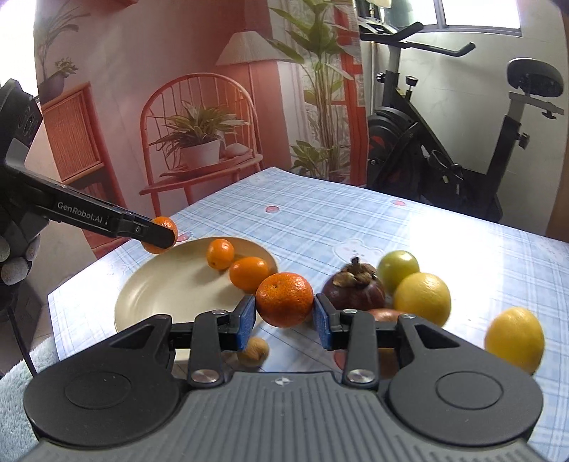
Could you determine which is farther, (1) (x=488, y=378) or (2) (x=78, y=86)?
(2) (x=78, y=86)

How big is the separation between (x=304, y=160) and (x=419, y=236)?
0.764m

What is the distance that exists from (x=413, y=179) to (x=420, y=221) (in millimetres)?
801

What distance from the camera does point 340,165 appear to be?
1104 millimetres

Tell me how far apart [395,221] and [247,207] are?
0.259m

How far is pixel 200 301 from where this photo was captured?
285 millimetres

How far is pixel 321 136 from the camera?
1.014m

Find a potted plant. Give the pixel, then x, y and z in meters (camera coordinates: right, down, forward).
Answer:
(197, 141), at (-0.286, -0.315, 0.838)

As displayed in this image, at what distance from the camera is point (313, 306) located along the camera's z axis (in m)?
0.137

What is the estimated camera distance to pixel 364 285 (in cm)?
20.8

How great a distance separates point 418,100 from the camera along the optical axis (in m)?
1.116

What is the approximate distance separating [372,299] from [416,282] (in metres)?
0.041

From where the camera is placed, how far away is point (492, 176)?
2.257 ft

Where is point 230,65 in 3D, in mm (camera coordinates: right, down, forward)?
(-172, -571, 759)

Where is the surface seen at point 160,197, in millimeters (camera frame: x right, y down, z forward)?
(-431, -131, 870)

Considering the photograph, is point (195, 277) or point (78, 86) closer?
point (195, 277)

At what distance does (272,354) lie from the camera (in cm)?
22.2

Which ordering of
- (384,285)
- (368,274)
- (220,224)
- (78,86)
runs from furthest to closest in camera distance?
(78,86), (220,224), (384,285), (368,274)
